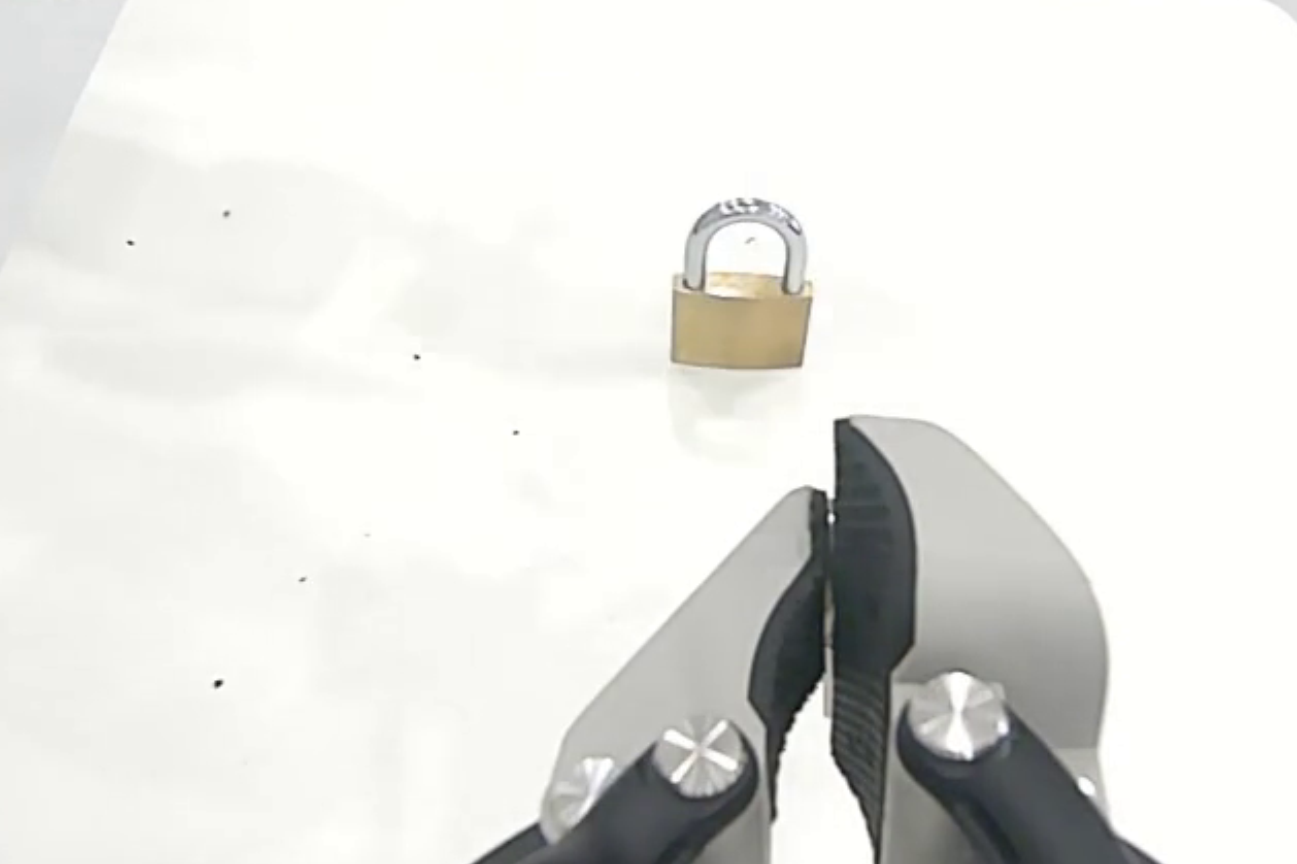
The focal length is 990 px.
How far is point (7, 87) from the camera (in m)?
1.406
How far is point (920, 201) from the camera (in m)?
0.409
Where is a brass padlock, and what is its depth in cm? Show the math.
Location: (735, 318)
Endpoints: (677, 280), (809, 287)
Apparent size = sqrt((809 - 677)^2 + (287 - 280)^2) = 132 px
Actual size ≈ 4.2 cm
Distance from the camera = focal length * actual size / apparent size = 990 * 4.2 / 132 = 31.5 cm
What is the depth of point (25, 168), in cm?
130.8
